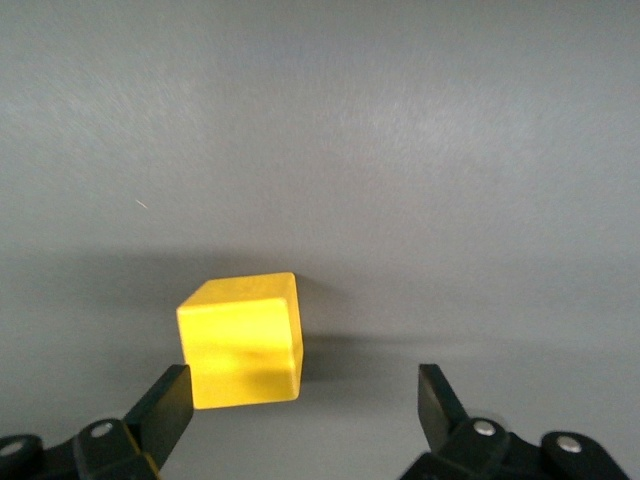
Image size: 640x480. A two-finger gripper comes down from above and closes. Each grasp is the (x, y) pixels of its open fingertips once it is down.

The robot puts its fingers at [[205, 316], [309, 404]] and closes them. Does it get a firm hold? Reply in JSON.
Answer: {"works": false, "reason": "finger_hits_object"}

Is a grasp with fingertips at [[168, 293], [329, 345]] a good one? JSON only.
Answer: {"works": true}

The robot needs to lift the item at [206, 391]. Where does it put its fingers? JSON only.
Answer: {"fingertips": [[171, 352], [334, 321]]}

